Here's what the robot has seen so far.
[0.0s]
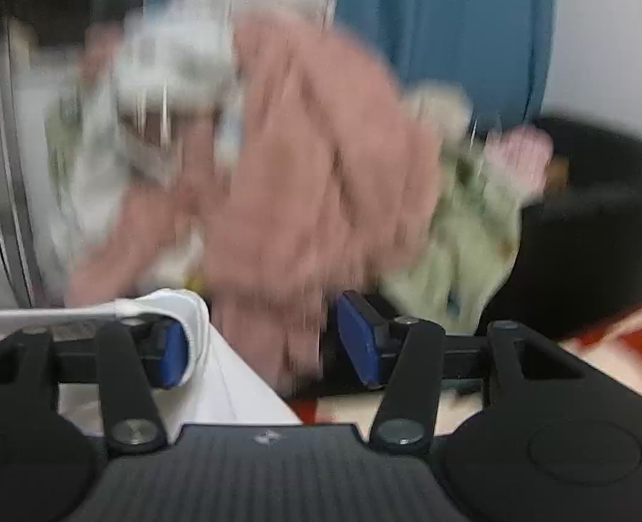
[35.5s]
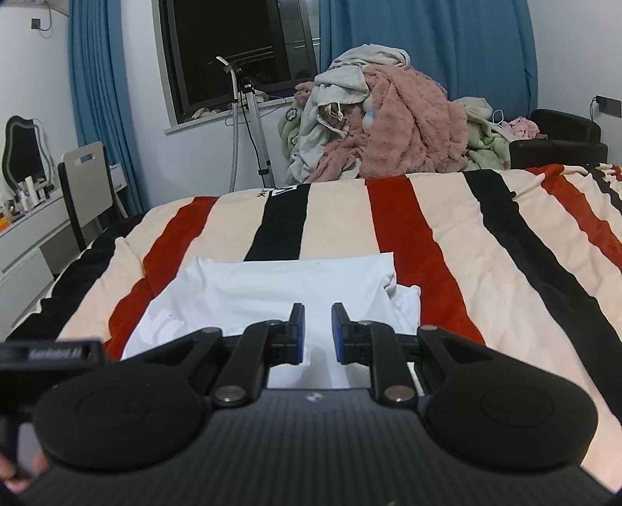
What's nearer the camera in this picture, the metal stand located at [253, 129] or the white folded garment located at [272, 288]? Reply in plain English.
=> Of the two, the metal stand located at [253, 129] and the white folded garment located at [272, 288], the one nearest the camera is the white folded garment.
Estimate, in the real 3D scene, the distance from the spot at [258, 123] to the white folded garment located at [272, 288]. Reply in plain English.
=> The segment joining the spot at [258, 123] and the white folded garment located at [272, 288] has a length of 119.7 centimeters.
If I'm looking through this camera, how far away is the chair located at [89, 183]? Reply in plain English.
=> Along the camera's viewing axis, the chair located at [89, 183] is 103.2 centimeters out.
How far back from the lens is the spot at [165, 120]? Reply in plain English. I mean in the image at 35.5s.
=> Seen from the camera, the spot at [165, 120] lies at a depth of 154.7 centimeters.
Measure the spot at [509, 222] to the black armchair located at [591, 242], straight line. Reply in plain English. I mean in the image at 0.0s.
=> The direct distance between the spot at [509, 222] and the black armchair located at [591, 242] works out to 22.4 centimeters.
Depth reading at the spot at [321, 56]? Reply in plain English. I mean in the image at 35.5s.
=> The distance from the camera to the spot at [321, 56] is 133.3 centimeters.
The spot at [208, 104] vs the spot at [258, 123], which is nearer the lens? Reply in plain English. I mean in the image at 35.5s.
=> Of the spot at [208, 104] and the spot at [258, 123], the camera is closer to the spot at [258, 123].
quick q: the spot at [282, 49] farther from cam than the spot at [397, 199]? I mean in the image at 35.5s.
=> Yes.
